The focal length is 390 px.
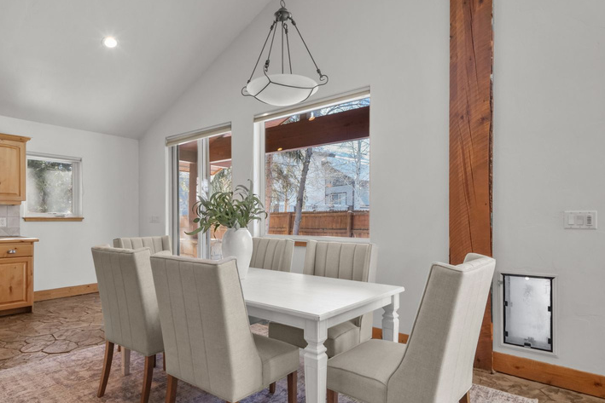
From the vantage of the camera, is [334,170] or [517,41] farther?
[334,170]

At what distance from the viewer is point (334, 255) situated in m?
2.70

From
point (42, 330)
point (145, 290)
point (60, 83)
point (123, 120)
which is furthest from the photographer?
point (123, 120)

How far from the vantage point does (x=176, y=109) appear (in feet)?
16.9

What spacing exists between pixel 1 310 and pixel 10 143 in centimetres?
185

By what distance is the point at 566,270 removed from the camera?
262 cm

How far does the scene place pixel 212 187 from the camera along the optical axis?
16.0ft

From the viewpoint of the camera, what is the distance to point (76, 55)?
3.88m

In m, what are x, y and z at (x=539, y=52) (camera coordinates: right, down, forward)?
(1.52, -0.96, 2.75)

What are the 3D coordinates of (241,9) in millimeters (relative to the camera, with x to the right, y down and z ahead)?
(-661, -2018, 4204)

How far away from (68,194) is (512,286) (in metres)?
5.20

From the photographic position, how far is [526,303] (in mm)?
2753

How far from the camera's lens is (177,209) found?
17.5ft

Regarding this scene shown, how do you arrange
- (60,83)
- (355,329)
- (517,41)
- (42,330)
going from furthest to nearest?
1. (60,83)
2. (42,330)
3. (517,41)
4. (355,329)

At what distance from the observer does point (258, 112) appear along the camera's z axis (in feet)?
13.9

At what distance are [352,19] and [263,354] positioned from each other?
9.98 feet

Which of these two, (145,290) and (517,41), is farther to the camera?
(517,41)

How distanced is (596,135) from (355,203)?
1738 mm

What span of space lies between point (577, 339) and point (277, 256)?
203 centimetres

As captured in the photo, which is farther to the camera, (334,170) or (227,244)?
(334,170)

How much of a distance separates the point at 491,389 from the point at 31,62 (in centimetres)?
485

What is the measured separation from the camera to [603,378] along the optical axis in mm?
2468

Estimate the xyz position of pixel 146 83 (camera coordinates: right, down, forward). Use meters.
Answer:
(-1.90, -1.41, 4.63)
